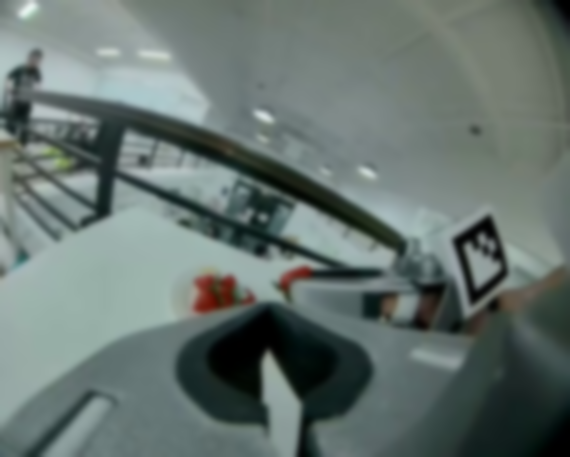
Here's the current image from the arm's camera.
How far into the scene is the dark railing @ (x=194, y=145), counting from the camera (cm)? 38.4 centimetres
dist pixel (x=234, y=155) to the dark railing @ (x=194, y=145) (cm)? 12.1 centimetres
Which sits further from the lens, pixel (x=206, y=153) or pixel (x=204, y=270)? pixel (x=206, y=153)
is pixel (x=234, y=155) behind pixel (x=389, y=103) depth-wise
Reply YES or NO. NO
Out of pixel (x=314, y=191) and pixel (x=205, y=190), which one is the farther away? pixel (x=205, y=190)
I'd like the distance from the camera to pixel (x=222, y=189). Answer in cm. 741.9 centimetres
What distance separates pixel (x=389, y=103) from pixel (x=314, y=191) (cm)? 409.2 centimetres
